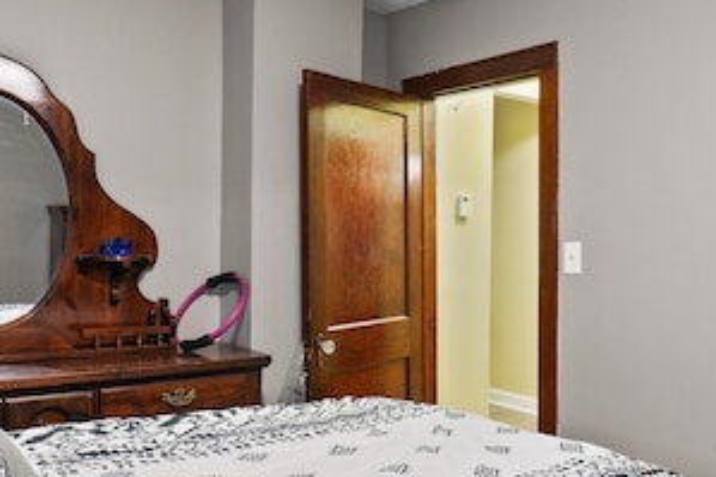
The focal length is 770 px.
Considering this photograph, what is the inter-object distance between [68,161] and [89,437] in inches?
58.5

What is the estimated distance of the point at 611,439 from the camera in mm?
2946

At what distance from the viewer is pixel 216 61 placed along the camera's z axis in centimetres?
347

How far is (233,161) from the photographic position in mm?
3392

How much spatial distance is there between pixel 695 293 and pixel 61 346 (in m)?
2.35

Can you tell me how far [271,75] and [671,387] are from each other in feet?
6.71

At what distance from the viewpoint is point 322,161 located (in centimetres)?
335

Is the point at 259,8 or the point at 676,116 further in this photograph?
the point at 259,8

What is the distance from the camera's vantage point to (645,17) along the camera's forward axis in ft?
9.34

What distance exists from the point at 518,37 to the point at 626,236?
1042 mm

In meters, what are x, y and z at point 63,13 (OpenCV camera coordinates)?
(-1.13, -0.87, 3.06)

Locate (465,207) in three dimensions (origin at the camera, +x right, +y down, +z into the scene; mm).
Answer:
(673, -195, 4699)

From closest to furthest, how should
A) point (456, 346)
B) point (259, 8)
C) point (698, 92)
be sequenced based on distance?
point (698, 92) → point (259, 8) → point (456, 346)

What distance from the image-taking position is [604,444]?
9.73ft

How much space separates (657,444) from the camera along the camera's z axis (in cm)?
279

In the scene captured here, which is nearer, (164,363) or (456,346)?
(164,363)

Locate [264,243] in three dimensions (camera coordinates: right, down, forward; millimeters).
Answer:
(-387, 18, 3302)

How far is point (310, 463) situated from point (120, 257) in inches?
65.4

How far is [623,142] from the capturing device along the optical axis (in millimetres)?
2924

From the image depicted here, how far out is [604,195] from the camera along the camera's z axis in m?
2.98

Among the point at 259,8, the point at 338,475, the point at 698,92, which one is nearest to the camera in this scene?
the point at 338,475

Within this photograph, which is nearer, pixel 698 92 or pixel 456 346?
pixel 698 92

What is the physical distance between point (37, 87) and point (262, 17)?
0.93 metres
